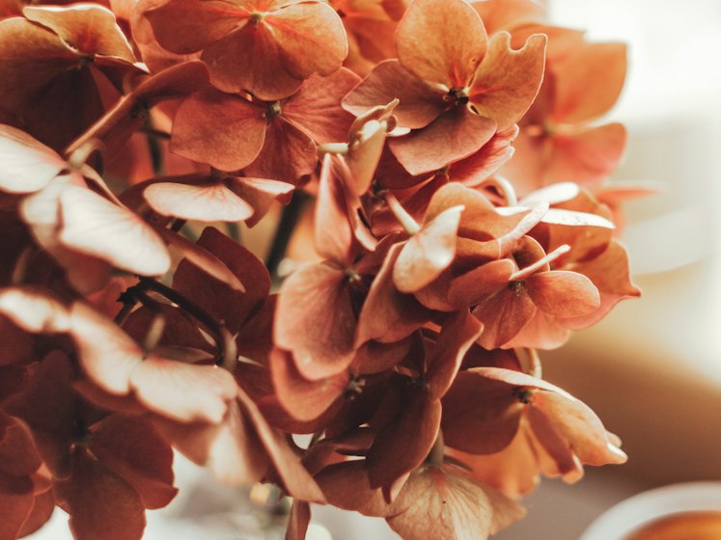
Work out whether the pink petal at (451, 517) or the blurred white jar at (663, 25) is the more distant one.
A. the pink petal
B. the blurred white jar

B

Work out whether the thin stem at (193, 310) or point (222, 526) is the more distant one.
A. point (222, 526)
B. the thin stem at (193, 310)

A

Find out if point (124, 89) is farther than 200 mm from the camera
A. Yes
B. No

A

How far is point (75, 238) from me, looking through this camera?
A. 678 mm
B. 475 mm

B

Now find how far the thin stem at (193, 310) is from the pink petal at (451, 517).
A. 16 mm
B. 58 mm
C. 31 mm
D. 110 mm

B

What distance separates point (330, 312) from the camera?
A. 498 mm
B. 324 mm

A

I need the actual distance from point (222, 526) to the blurred white jar at (663, 25), not the on-screen one.
A. 93 mm
B. 234 mm
C. 147 mm

B

In three-dimensional space, how far apart are point (330, 312) and point (75, 238)?
A. 48 mm
B. 26 mm

A

